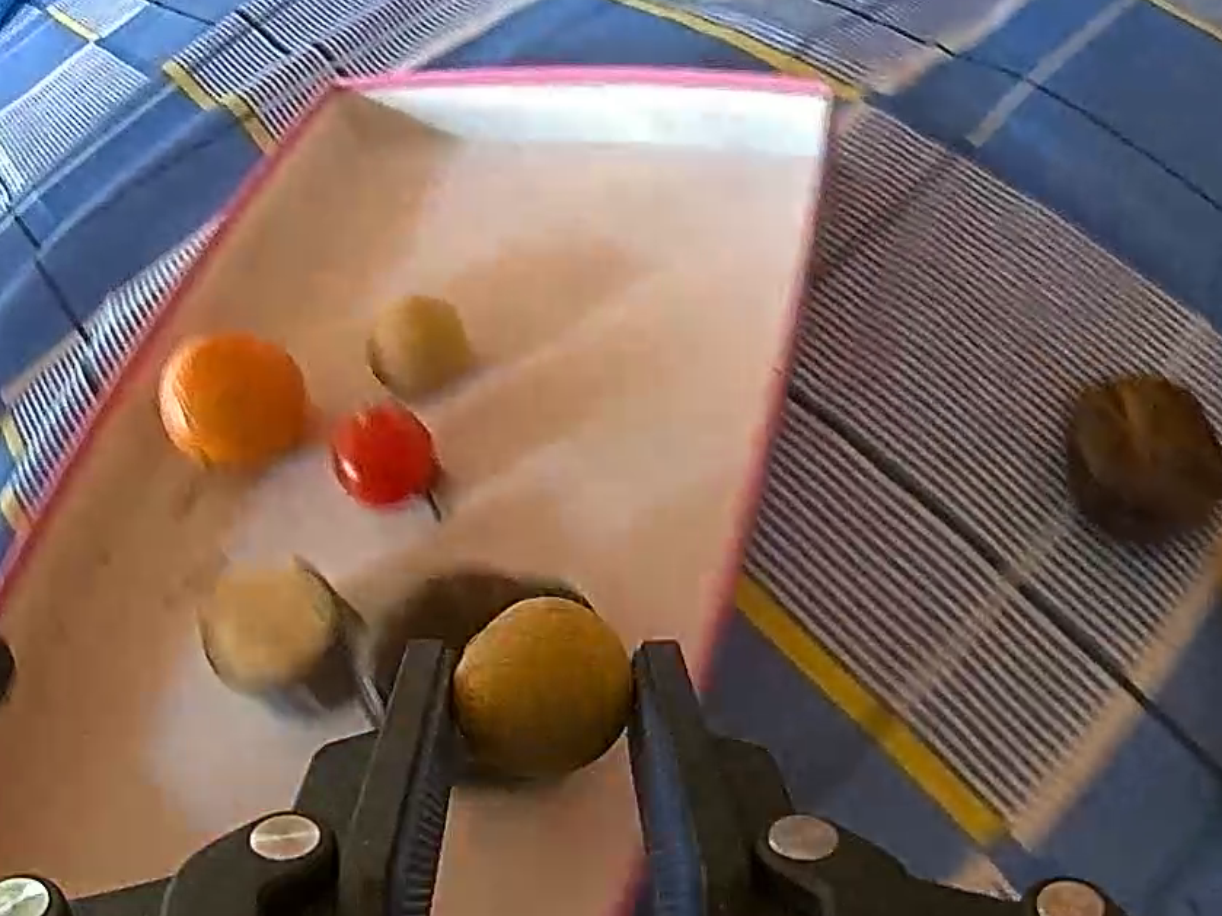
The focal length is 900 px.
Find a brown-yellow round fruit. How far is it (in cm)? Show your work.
Location: (546, 669)
Edge pixels: (541, 597), (541, 776)
Span in the image = 776 − 597 = 179 px
True span ≈ 2.3 cm
Distance from the camera = focal length × true span ÷ span in the image = 900 × 2.3 ÷ 179 = 11.6 cm
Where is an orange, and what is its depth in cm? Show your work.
Location: (232, 392)
Edge pixels: (233, 334), (233, 468)
Span in the image = 468 − 334 = 134 px
True span ≈ 3.6 cm
Distance from the camera = focal length × true span ÷ span in the image = 900 × 3.6 ÷ 134 = 24.2 cm
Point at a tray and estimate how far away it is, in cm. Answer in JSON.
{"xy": [612, 227], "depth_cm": 27.1}
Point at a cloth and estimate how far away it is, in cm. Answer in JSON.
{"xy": [1097, 162], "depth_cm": 24.1}
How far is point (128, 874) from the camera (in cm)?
19.2
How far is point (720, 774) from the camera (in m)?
0.089
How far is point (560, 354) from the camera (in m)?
0.250
